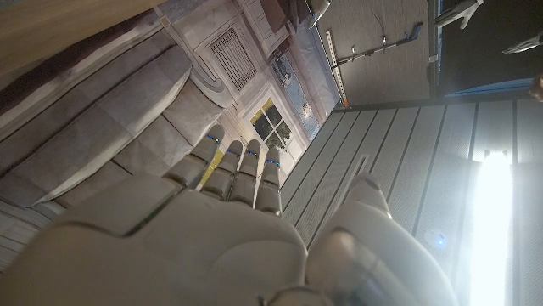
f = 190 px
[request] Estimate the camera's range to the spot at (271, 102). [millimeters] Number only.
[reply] 918
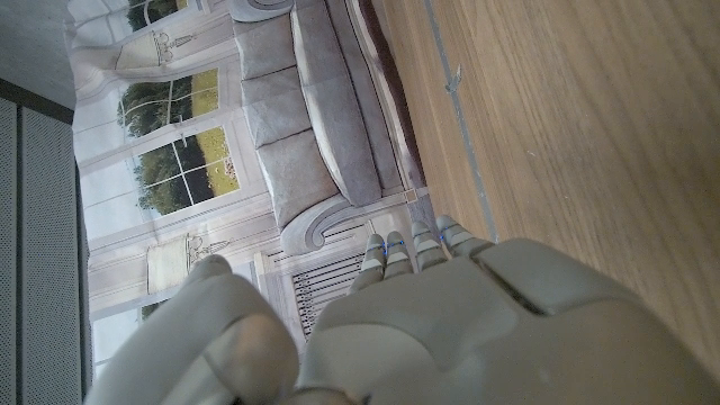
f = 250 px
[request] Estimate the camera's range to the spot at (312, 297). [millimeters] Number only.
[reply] 549
